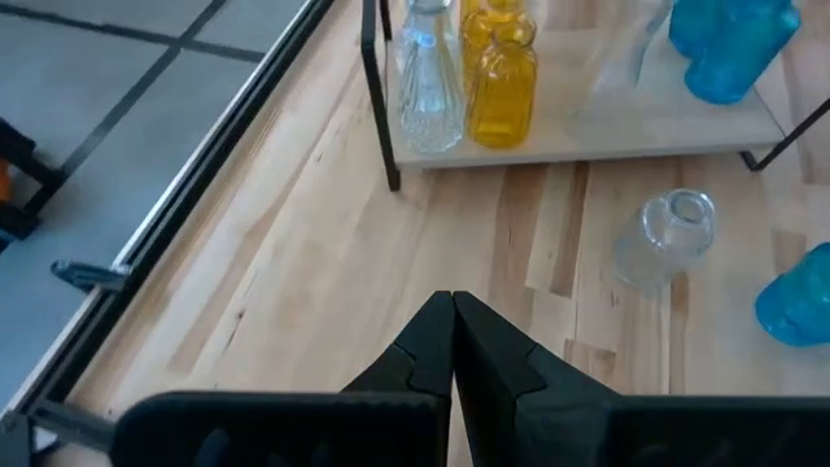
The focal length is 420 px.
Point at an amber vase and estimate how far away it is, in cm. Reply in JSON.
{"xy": [502, 91], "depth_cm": 37.8}
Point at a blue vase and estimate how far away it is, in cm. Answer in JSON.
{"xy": [756, 27], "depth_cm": 38.8}
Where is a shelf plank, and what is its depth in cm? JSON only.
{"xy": [650, 121], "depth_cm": 44.2}
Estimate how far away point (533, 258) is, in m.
0.42
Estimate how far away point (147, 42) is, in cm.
200.9
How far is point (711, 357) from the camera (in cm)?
36.2
